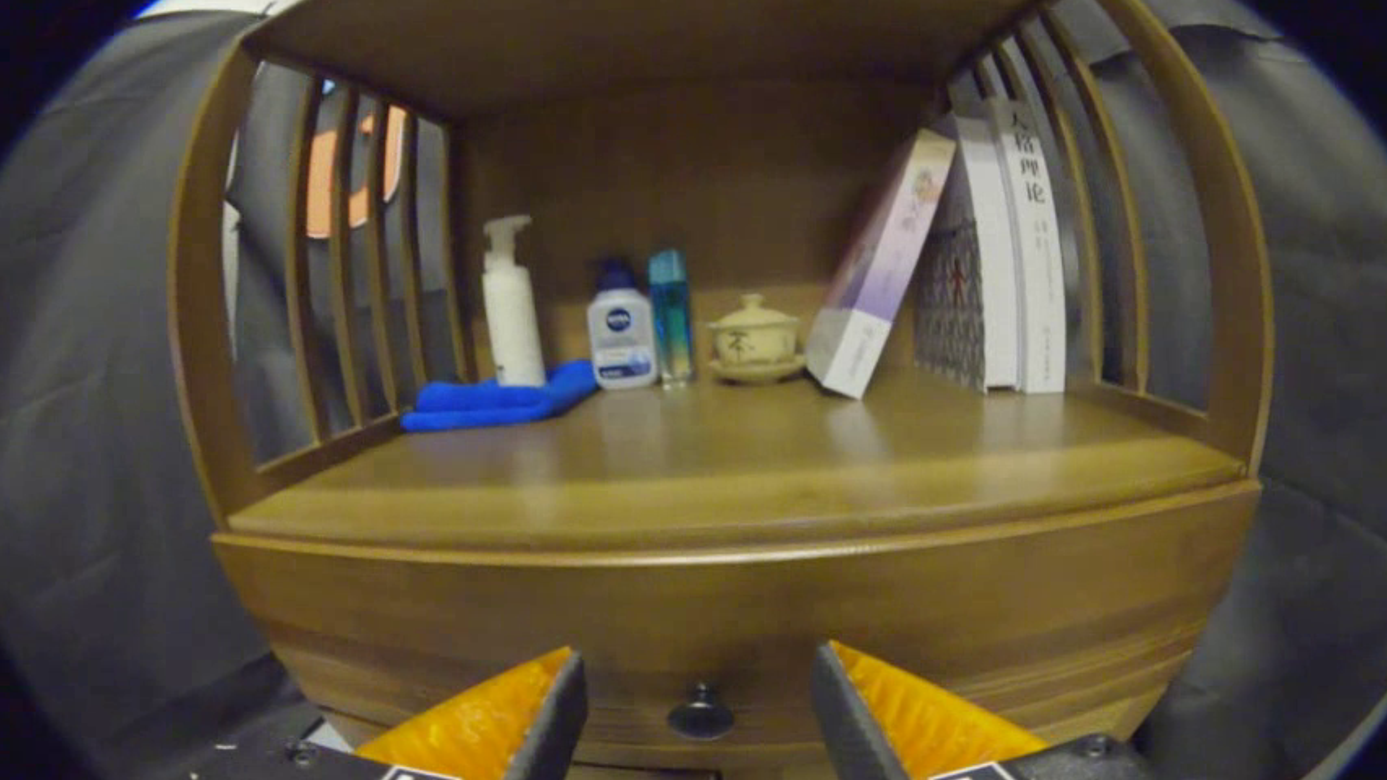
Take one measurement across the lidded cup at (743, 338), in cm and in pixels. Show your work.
Physical span ≈ 7.8 cm
Endpoints: (711, 338), (802, 338)
Apparent span = 802 − 711 = 91 px
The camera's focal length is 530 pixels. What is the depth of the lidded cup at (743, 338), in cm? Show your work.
Depth = focal length × physical span / apparent span = 530 × 7.8 / 91 = 45.4 cm
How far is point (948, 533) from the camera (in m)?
0.164
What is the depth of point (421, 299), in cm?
42.3
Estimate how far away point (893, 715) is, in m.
0.102
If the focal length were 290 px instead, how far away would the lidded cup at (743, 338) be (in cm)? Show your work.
Depth = focal length × physical span / apparent span = 290 × 7.8 / 91 = 24.9 cm
